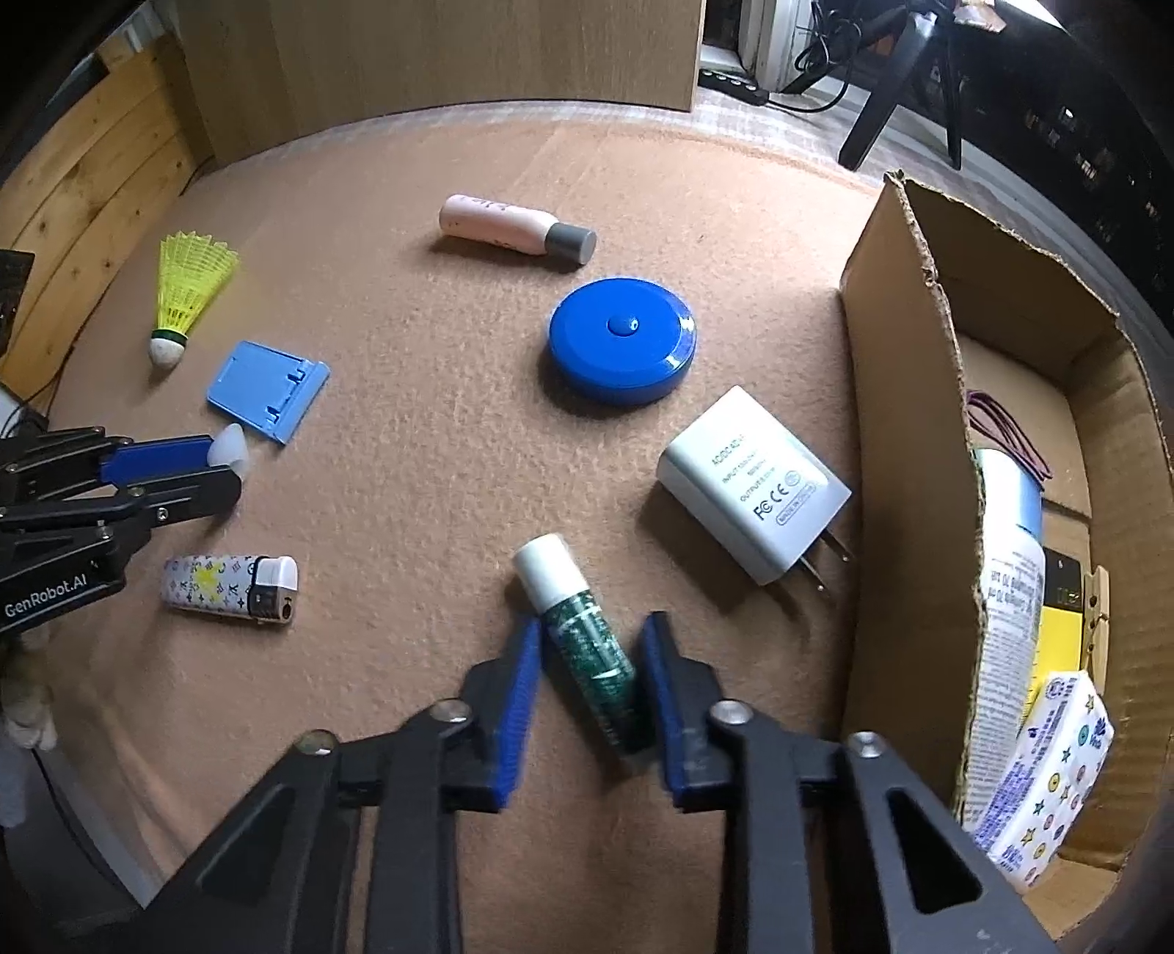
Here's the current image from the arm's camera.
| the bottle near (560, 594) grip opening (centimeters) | 1.4 |
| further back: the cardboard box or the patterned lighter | patterned lighter |
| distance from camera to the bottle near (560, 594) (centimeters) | 11.5 |
